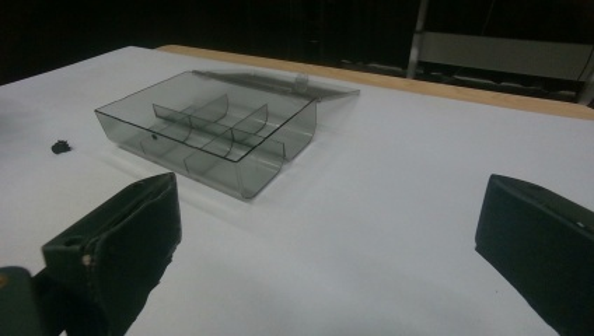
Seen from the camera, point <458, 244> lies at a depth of 20.9 centimeters.
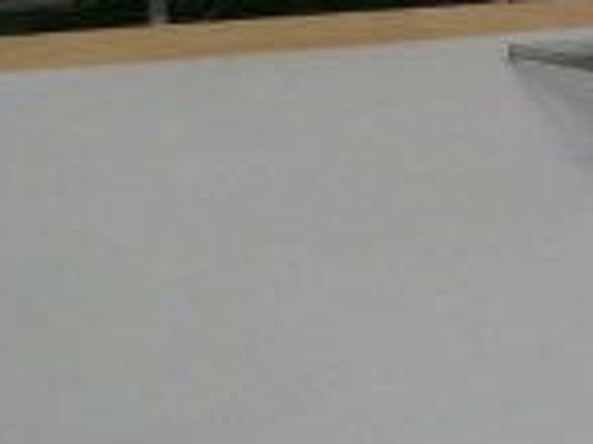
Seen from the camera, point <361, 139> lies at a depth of 38.8 centimeters.
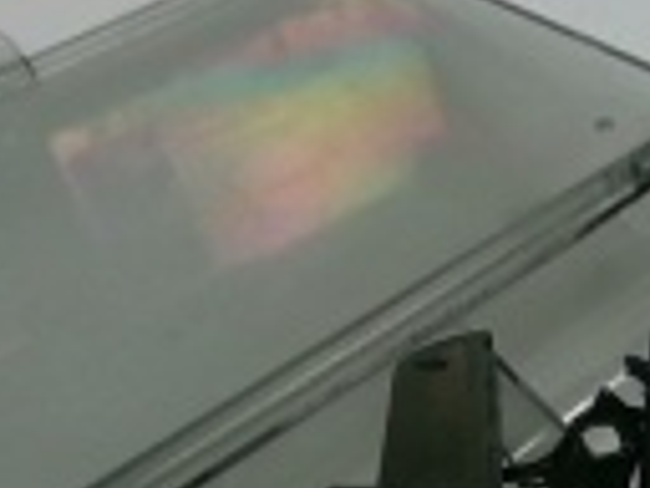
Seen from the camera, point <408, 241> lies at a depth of 22.8 centimeters.
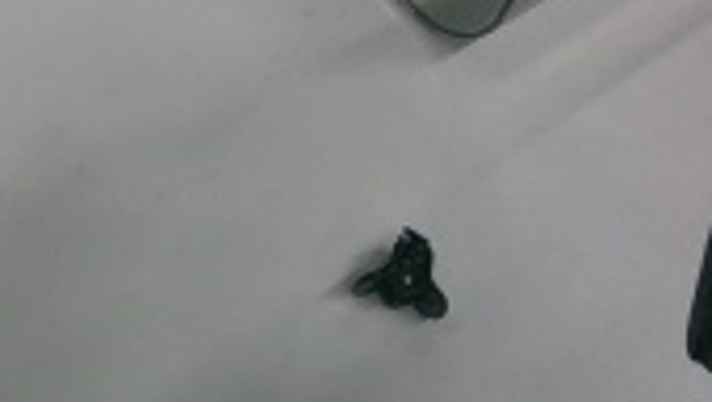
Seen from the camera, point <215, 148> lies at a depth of 17.9 centimeters.
